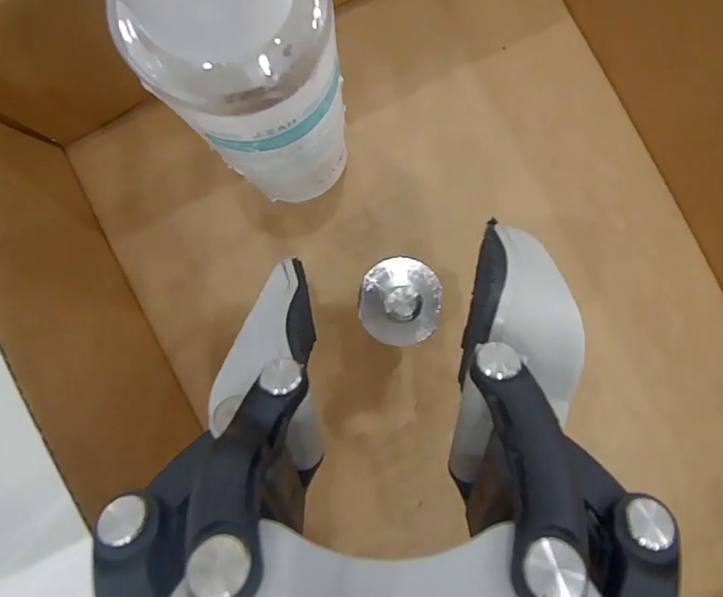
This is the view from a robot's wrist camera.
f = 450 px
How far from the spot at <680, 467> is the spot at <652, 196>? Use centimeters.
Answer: 10.9
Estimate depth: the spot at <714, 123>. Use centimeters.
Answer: 13.0
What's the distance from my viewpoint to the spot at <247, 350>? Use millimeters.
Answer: 102
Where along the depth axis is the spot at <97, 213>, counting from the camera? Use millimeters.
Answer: 170
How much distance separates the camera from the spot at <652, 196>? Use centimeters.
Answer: 16.3
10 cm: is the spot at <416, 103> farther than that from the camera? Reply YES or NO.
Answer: YES.
